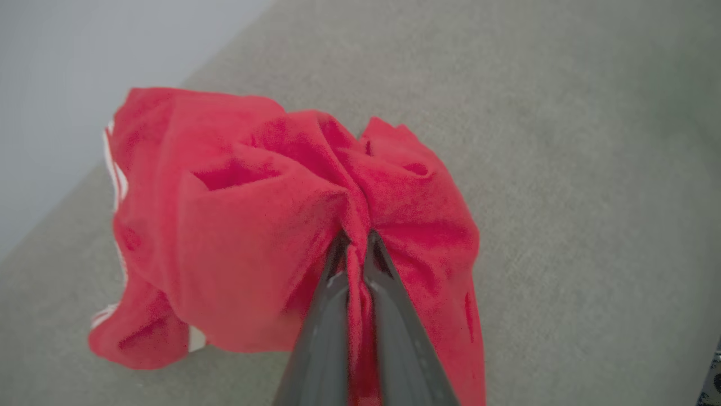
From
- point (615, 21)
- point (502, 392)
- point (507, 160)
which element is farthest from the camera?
point (615, 21)

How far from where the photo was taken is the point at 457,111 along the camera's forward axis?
0.710 ft

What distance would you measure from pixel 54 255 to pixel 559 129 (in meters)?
0.406

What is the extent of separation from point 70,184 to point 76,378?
160 mm

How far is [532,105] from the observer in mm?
217

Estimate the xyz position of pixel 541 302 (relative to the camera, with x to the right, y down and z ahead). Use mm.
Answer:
(117, 68, 173)

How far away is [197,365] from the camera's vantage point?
16.4cm

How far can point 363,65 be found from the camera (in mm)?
244

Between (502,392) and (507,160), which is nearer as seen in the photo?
(502,392)

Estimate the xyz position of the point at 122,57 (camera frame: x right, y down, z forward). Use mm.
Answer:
(-289, -169, 326)

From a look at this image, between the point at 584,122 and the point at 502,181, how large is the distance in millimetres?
94

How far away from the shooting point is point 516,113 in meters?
0.214

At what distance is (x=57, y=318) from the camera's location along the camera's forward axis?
18.4 cm

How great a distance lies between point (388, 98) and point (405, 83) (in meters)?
0.022

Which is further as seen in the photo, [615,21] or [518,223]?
[615,21]

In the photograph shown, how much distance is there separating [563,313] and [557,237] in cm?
4.9

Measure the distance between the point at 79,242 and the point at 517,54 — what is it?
39.2 cm

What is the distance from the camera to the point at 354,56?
9.86 inches

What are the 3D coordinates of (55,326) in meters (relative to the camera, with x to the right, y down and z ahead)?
(-0.213, 0.093, 0.182)

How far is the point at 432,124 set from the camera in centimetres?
21.3

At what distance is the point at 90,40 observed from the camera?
0.959ft

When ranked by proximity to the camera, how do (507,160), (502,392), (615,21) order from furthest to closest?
(615,21), (507,160), (502,392)

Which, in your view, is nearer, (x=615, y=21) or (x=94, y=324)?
(x=94, y=324)
